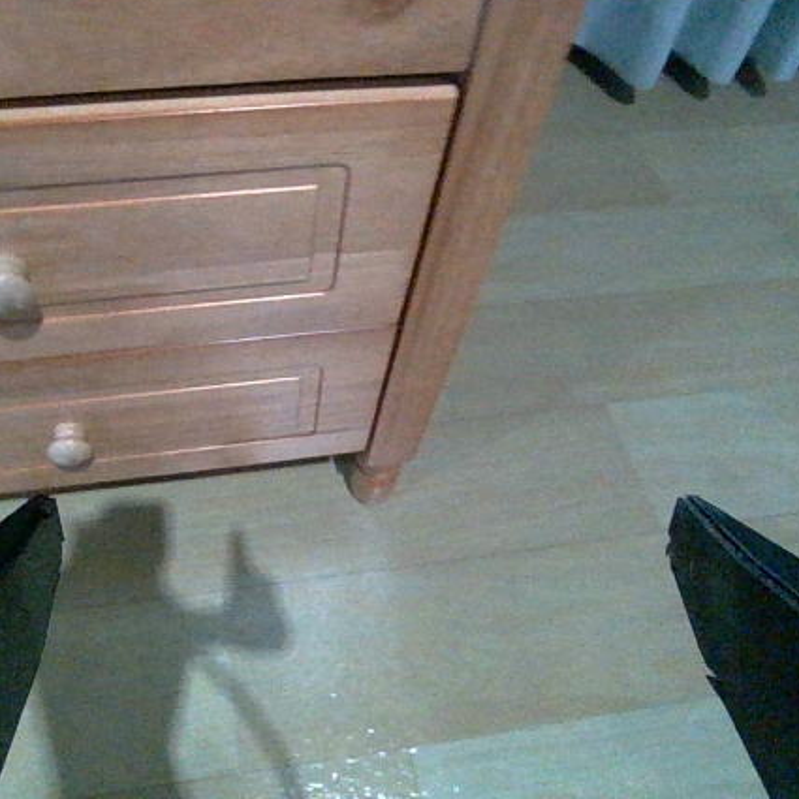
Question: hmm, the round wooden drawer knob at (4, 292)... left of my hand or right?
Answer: Left

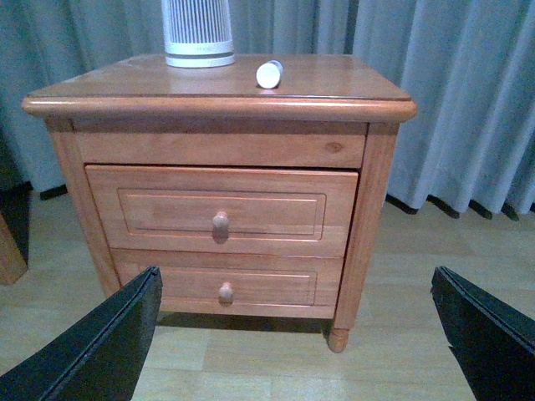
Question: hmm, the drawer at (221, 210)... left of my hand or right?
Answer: Left

